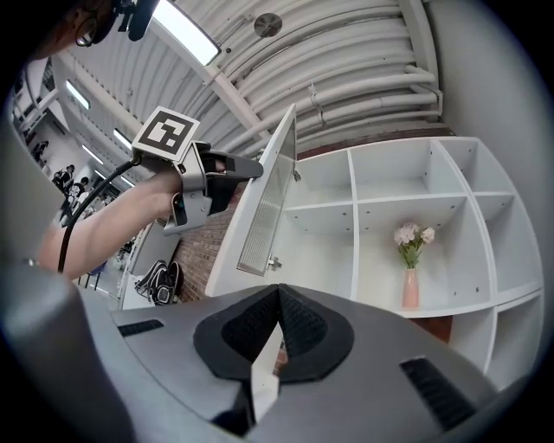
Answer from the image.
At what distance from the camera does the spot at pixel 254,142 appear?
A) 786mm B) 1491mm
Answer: B
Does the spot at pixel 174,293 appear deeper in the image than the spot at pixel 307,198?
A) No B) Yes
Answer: B
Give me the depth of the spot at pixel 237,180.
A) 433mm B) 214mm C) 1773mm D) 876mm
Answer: B
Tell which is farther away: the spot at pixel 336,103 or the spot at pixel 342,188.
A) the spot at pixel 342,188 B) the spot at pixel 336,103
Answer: B
